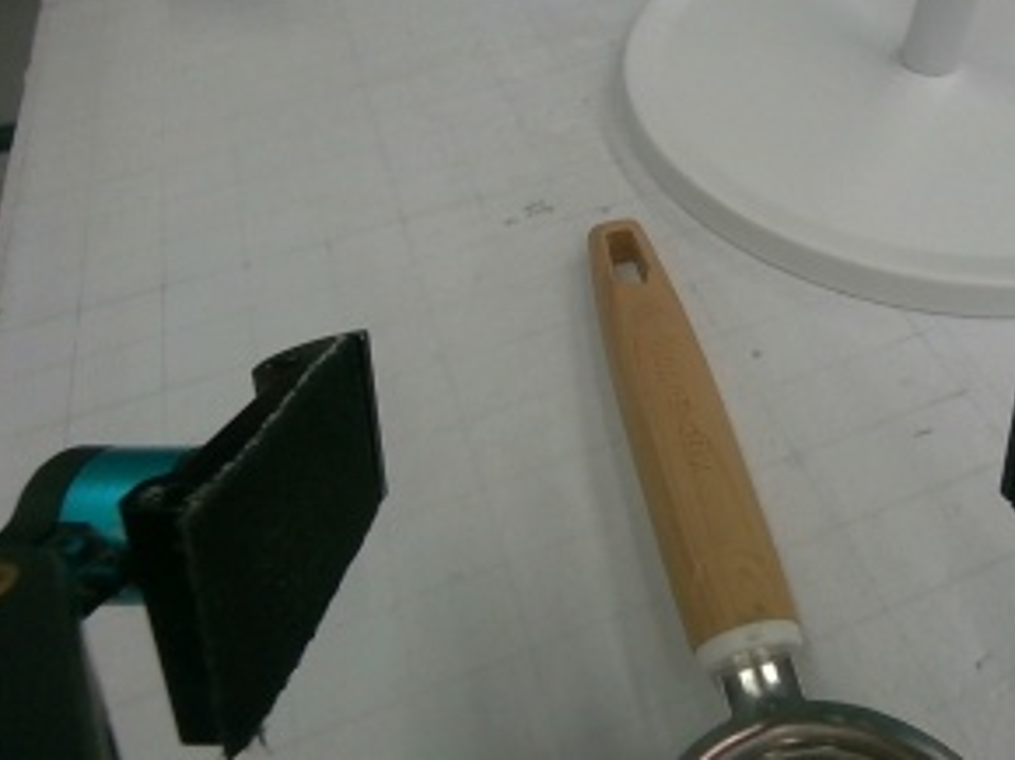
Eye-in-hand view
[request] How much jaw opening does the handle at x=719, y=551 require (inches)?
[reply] 0.8 inches
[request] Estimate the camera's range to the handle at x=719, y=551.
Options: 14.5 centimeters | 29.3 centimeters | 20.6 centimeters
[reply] 14.5 centimeters
